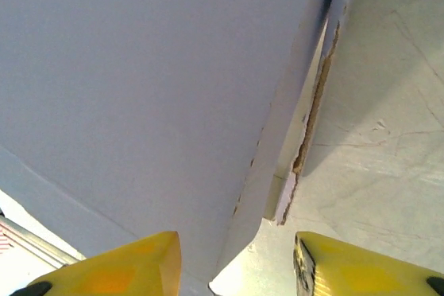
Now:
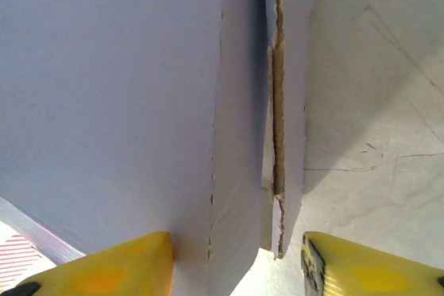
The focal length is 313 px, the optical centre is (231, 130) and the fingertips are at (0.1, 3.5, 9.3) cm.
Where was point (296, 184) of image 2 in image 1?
[310, 159]
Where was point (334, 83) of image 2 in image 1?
[358, 70]
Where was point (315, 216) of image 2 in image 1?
[323, 188]
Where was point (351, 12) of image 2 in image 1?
[380, 14]
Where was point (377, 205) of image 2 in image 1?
[379, 177]
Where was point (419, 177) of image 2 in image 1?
[417, 151]
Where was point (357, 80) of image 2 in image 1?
[376, 68]
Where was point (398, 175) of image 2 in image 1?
[400, 150]
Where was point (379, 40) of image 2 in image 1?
[398, 37]
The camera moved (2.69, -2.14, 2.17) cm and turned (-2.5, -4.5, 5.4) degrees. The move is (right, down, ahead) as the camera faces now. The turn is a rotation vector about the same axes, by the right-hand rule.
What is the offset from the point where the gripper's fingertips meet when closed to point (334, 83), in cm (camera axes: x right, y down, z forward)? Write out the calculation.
Match in image 1: (358, 70)
Lens distortion: small
Corrected for the turn = (358, 70) rotated by (2.5, 4.5, -5.4) degrees = (382, 40)
Disparity in x = 382 - 334 = 48 px
Pixels from centre = 382 - 231 = 151 px
Depth = (focal length * move right - pixels from centre * move ahead) / disparity = (313 * 2.69 - 151 * 2.17) / 48 = (841.97 - 327.67) / 48 = 514.3 / 48 = 10.7 cm
Right of the camera = (x - centre x) * depth / focal length = (334 - 231) * 10.7 / 313 = 3.5 cm
Down from the camera = (y - centre y) * depth / focal length = (83 - 130) * 10.7 / 313 = -1.6 cm
Offset = (right, down, depth) - fingertips = (3.5, -1.6, 10.7) - (0.1, 3.5, 9.3) = (3.4, -5.1, 1.4) cm
Between the fingers? no
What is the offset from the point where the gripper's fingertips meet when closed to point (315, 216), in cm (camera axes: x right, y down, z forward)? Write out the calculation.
Match in image 1: (323, 188)
Lens distortion: small
Corrected for the turn = (323, 188) rotated by (2.5, 4.5, -5.4) degrees = (354, 165)
Disparity in y = 165 - 216 = -51 px
Pixels from centre = 165 - 130 = 35 px
Depth = (focal length * move down - pixels from centre * move ahead) / disparity = (313 * (-2.14) - 35 * 2.17) / (-51) = (-669.82 - 75.95) / (-51) = -745.77 / (-51) = 14.6 cm
Right of the camera = (x - centre x) * depth / focal length = (315 - 231) * 14.6 / 313 = 3.9 cm
Down from the camera = (y - centre y) * depth / focal length = (216 - 130) * 14.6 / 313 = 4.0 cm
Offset = (right, down, depth) - fingertips = (3.9, 4.0, 14.6) - (0.1, 3.5, 9.3) = (3.8, 0.5, 5.3) cm
Between the fingers? no
